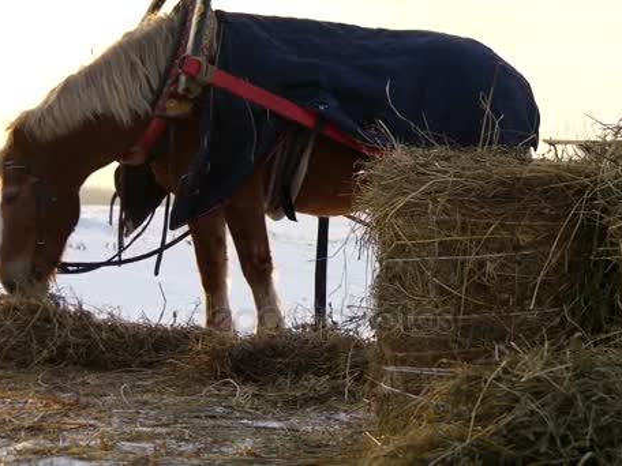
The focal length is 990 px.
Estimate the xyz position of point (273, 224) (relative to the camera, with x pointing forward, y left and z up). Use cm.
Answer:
(2068, 78, 18)

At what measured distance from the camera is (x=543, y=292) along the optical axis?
2341 mm

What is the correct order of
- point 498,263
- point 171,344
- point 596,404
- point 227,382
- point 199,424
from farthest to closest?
point 171,344 → point 227,382 → point 199,424 → point 498,263 → point 596,404

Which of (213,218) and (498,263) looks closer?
(498,263)

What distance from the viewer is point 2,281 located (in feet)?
15.4

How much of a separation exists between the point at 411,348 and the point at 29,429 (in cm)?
121

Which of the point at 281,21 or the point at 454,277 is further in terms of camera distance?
the point at 281,21

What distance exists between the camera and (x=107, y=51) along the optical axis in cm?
483

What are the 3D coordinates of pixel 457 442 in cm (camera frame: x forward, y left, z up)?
(183, -27, -39)

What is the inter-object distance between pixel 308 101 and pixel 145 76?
82 cm

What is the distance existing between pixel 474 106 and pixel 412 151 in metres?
2.27

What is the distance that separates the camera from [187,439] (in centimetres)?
283

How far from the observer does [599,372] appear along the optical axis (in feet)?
6.15

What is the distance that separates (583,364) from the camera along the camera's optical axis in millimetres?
1887

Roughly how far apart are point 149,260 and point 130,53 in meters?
7.09

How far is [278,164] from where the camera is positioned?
189 inches

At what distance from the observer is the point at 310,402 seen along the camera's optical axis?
3565 mm

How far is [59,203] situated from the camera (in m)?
4.83

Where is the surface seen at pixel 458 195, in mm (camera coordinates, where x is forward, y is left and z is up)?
(2360, -353, 89)

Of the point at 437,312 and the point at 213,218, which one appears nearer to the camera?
the point at 437,312

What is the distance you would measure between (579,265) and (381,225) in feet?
1.61

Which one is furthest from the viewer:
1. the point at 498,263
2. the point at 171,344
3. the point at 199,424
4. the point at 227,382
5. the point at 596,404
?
the point at 171,344

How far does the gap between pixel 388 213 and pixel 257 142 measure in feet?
7.00
